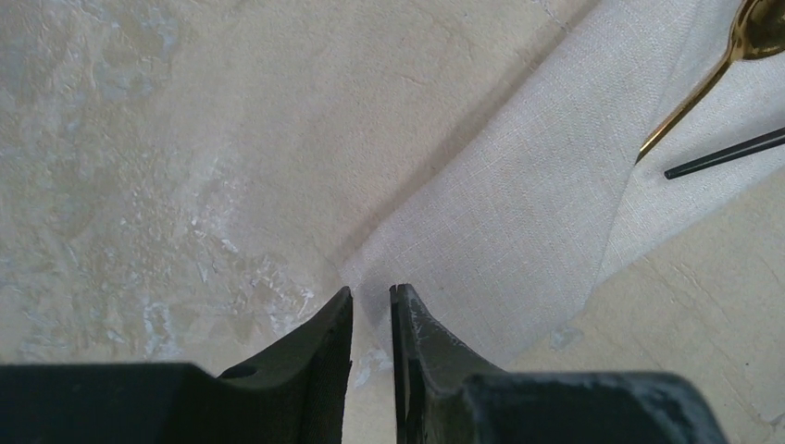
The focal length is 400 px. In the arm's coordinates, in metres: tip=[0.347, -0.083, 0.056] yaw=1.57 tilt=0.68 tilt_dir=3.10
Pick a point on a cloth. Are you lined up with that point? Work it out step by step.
Cloth: pixel (538, 213)
Where the gripper would land, going straight down: (378, 278)
Gap right in the picture ≈ 0.068 m
Gap up in the picture ≈ 0.027 m
Picture right, in the arm's axes = (cos(yaw), sin(yaw)) = (cos(1.57), sin(1.57)) = (0.001, 1.000)
Picture up, in the arm's axes = (-sin(yaw), cos(yaw)) = (-1.000, 0.001)
Move = gap right * picture right + gap up * picture up = 0.068 * (0.001, 1.000) + 0.027 * (-1.000, 0.001) = (-0.027, 0.068) m
Goal = tip + move = (0.347, -0.083) + (-0.027, 0.068) = (0.320, -0.015) m
Distance to move = sqrt((-0.027)^2 + 0.068^2) = 0.073 m
Lined up (within 0.02 m)? 0.073 >= 0.02, so no
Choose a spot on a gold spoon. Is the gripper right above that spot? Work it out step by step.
Gold spoon: pixel (756, 41)
Where the gripper would land, going straight down: (378, 278)
Gap right in the picture ≈ 0.170 m
Gap up in the picture ≈ 0.103 m
Picture right, in the arm's axes = (cos(yaw), sin(yaw)) = (cos(1.57), sin(1.57)) = (0.001, 1.000)
Picture up, in the arm's axes = (-sin(yaw), cos(yaw)) = (-1.000, 0.001)
Move = gap right * picture right + gap up * picture up = 0.170 * (0.001, 1.000) + 0.103 * (-1.000, 0.001) = (-0.103, 0.170) m
Goal = tip + move = (0.347, -0.083) + (-0.103, 0.170) = (0.244, 0.087) m
Distance to move = sqrt((-0.103)^2 + 0.170^2) = 0.199 m
Lined up (within 0.02 m)? 0.199 >= 0.02, so no
